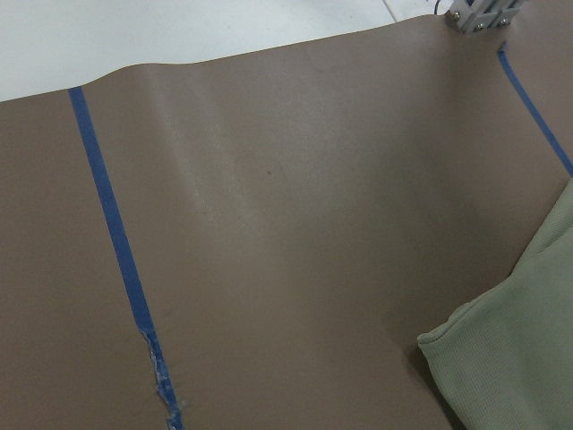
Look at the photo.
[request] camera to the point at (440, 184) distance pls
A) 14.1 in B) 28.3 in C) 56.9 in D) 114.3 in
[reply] A) 14.1 in
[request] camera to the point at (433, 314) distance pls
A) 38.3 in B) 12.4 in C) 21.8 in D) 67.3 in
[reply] B) 12.4 in
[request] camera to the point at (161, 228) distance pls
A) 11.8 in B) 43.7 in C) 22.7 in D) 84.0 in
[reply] A) 11.8 in
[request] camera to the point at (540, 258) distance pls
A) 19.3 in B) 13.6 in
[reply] B) 13.6 in
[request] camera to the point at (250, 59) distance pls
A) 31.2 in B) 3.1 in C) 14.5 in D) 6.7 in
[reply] C) 14.5 in
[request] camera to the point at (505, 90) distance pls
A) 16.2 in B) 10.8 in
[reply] A) 16.2 in
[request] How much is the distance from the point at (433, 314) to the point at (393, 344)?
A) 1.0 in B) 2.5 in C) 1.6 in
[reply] C) 1.6 in
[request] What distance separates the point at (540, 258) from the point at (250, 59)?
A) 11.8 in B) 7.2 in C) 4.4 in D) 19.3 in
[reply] A) 11.8 in
